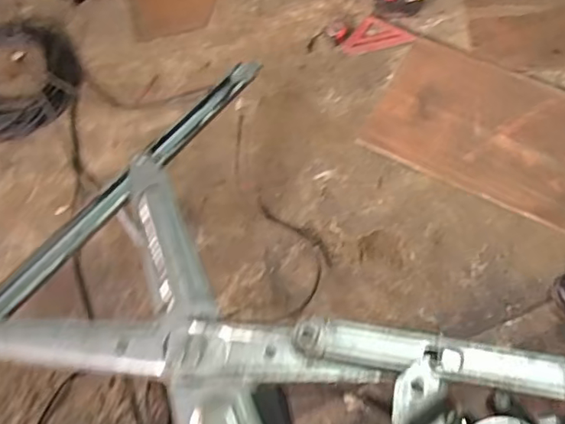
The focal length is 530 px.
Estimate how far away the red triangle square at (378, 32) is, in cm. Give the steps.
Endpoints: (342, 50), (415, 35)
True size ~ 22.7 cm
Apparent size = sqrt((415 - 342)**2 + (50 - 35)**2) = 75 px
Distance from the camera = focal length * true size / apparent size = 530 * 22.7 / 75 = 160.4 cm
